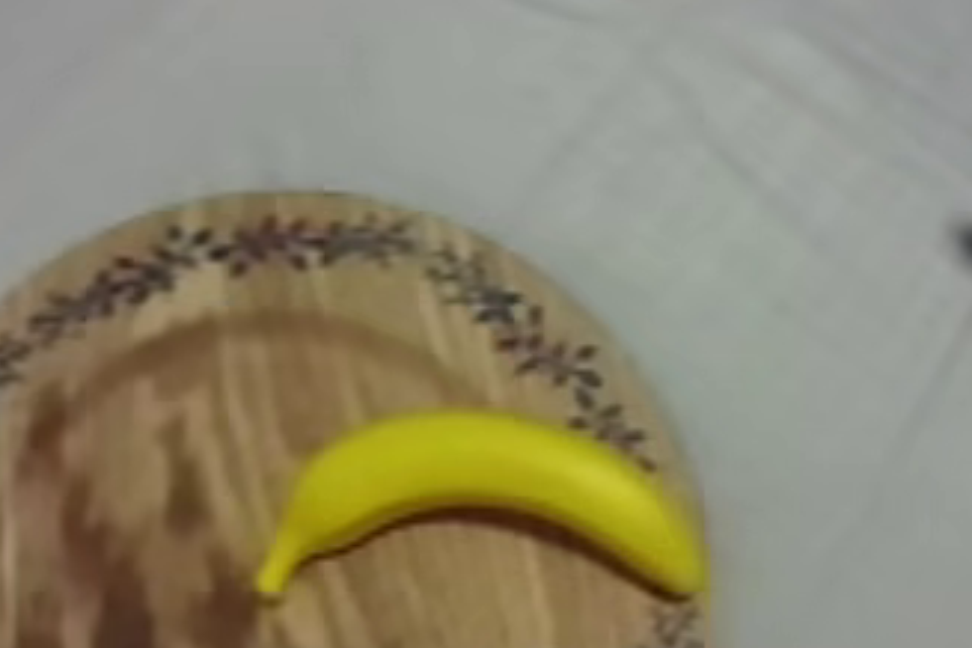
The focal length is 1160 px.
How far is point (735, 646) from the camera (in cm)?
41.5
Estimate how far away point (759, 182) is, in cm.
47.4
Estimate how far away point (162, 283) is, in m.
0.42
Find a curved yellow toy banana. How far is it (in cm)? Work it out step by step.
Position in the image: (432, 462)
Edges: (289, 503), (676, 503)
Apparent span = 676 - 289 = 387 px
Real span ≈ 13.5 cm
Distance = focal length * real span / apparent span = 1160 * 13.5 / 387 = 40.5 cm
